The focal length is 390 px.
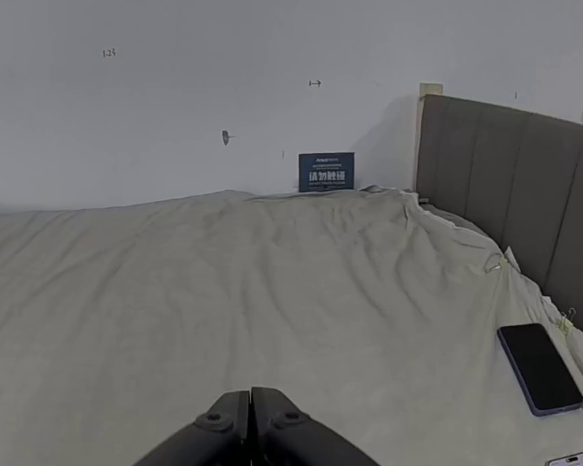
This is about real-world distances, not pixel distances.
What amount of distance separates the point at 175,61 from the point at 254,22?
0.257 metres

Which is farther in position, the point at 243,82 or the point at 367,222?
the point at 243,82

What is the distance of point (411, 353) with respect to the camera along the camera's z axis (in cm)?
49.7

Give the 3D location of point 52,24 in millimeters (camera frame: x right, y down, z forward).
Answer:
(-709, -632, 914)

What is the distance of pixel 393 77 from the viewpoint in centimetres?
113.0

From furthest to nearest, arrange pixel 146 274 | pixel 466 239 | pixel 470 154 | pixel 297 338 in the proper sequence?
pixel 470 154 → pixel 466 239 → pixel 146 274 → pixel 297 338

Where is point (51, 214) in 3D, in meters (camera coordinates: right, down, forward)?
(-0.724, -0.054, 1.030)

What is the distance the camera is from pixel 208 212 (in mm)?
1017

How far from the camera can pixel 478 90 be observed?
3.859ft

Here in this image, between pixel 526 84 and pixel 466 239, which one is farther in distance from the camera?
pixel 526 84

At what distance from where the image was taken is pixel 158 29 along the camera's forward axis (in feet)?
3.220

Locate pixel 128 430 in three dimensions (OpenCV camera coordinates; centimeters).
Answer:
(-17.9, 22.5, 37.7)

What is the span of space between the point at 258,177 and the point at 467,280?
73.3 cm

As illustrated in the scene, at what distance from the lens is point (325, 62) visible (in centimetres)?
108.9

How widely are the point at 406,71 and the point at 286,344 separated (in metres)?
0.968

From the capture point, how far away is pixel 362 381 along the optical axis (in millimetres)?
458

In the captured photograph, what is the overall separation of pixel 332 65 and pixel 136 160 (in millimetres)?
663

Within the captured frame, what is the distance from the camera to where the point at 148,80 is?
1036 mm

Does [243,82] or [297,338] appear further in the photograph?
[243,82]

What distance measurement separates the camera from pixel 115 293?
630 millimetres

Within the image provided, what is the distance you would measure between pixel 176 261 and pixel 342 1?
0.881 m

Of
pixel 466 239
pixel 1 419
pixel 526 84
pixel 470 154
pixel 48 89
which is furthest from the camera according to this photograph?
pixel 526 84

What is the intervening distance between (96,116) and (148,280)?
665 mm
